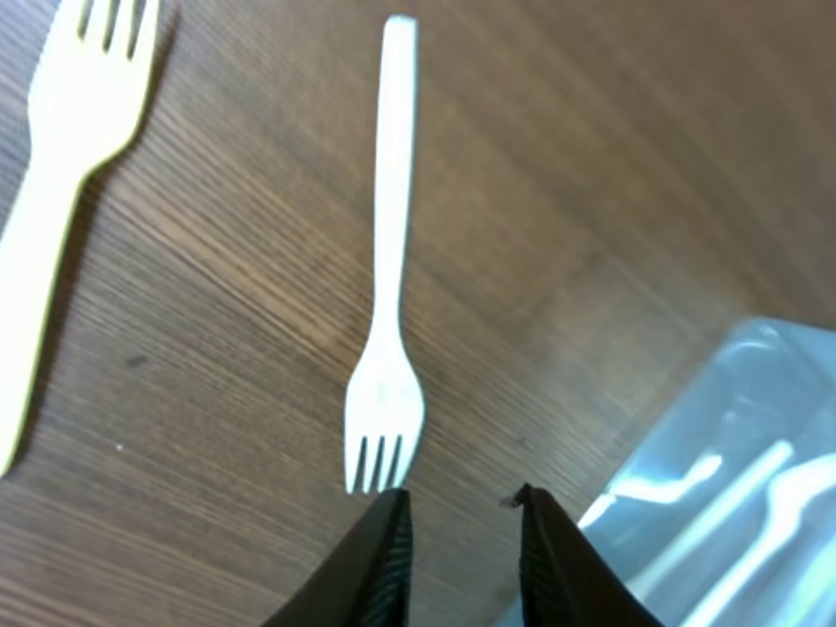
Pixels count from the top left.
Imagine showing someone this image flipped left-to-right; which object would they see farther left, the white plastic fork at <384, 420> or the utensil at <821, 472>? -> The utensil.
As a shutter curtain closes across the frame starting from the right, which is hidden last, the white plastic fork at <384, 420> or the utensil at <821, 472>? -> The white plastic fork.
